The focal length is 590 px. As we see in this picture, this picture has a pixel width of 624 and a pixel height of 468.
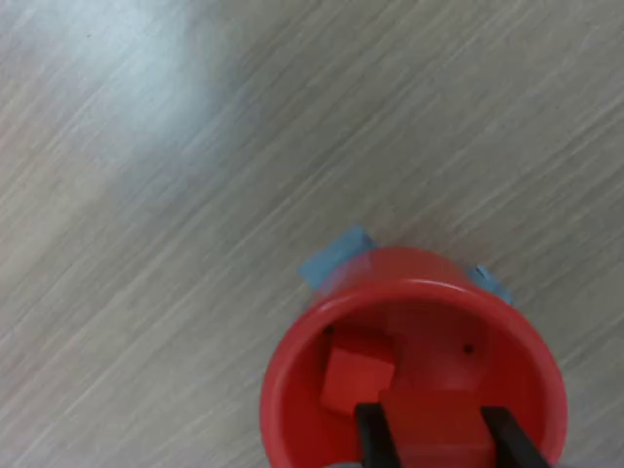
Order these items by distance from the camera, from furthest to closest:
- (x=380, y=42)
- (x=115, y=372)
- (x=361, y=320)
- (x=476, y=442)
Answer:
(x=115, y=372)
(x=361, y=320)
(x=380, y=42)
(x=476, y=442)

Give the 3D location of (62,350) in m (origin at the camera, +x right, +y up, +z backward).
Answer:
(-0.114, -0.053, -0.276)

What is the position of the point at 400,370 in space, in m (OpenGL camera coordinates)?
(0.039, -0.059, -0.259)

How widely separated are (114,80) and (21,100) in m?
0.041

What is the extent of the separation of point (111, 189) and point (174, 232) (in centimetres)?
3.2

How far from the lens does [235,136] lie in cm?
24.7

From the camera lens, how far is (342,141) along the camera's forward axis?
243mm

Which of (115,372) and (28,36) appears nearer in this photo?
(28,36)

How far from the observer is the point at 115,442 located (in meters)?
0.285

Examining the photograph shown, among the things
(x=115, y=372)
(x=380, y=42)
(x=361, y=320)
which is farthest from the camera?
(x=115, y=372)

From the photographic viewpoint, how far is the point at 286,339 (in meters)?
0.193

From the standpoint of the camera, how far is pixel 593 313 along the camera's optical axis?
0.824 ft

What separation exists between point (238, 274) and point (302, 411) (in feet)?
0.232

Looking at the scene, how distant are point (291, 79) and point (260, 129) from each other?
23mm

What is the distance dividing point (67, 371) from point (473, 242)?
0.192 meters

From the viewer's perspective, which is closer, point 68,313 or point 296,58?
point 296,58

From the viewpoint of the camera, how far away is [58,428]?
285 mm

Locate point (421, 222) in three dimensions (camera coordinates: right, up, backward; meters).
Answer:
(0.046, 0.005, -0.248)

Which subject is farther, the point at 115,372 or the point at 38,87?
the point at 115,372

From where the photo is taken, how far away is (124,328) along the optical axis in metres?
0.271

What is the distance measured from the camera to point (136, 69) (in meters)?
0.244

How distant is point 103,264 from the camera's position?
26.4 cm

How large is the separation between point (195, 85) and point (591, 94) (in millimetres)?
155
